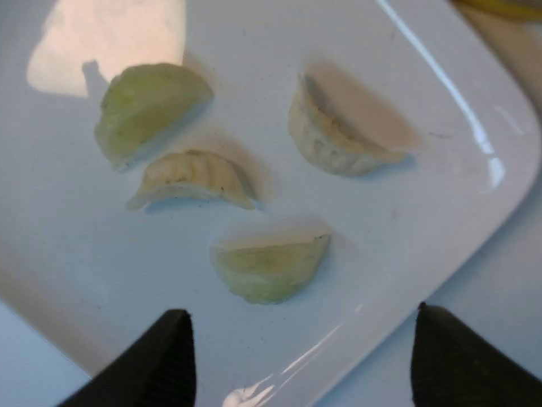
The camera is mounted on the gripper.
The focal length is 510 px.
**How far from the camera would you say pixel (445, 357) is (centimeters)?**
Approximately 9.4 centimeters.

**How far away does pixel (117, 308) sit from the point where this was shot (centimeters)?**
Its depth is about 25.2 centimeters.

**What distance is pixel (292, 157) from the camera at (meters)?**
Approximately 0.227 meters.

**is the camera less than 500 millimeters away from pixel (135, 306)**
yes

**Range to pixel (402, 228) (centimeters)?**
Estimated at 22.9 centimeters.

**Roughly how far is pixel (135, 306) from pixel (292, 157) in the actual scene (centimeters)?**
It's about 10.6 centimeters.

